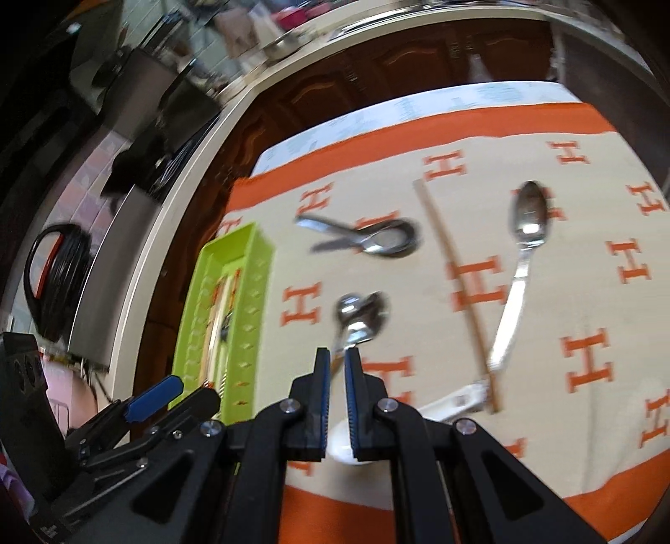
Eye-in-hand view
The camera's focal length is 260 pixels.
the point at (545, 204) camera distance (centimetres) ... 16.1
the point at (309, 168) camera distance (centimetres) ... 37.2
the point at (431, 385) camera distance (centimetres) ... 17.5
